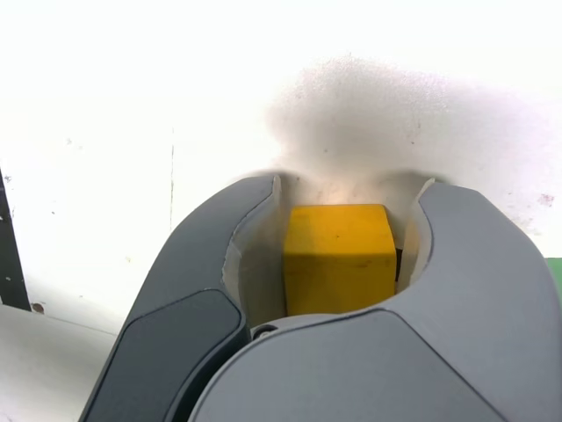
1. Depth check: which is nearer the camera, the point at (287, 207) or the point at (453, 88)? Return JSON.
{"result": "point at (453, 88)"}
2. Depth check: which is nearer the camera, the point at (201, 111) or the point at (482, 18)? Return JSON.
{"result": "point at (482, 18)"}
3. Let me know the depth of the point at (129, 101). [centimetres] No need to be exact. Return JSON.
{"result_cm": 15}
4. Depth to the point at (300, 60), please. [centimetres] No need to be exact. Return JSON.
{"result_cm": 13}
5. Can you tell how far the point at (486, 149) is from the camera in centimetres? No need to be exact. Return JSON.
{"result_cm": 13}
6. how far is it the point at (486, 149) to the point at (453, 88)
[centimetres] No need to be exact. Return JSON.
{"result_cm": 3}
7. Determine the distance from the point at (287, 207) to the point at (129, 101). [centimetres] No need to be exact. Return JSON.
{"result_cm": 8}
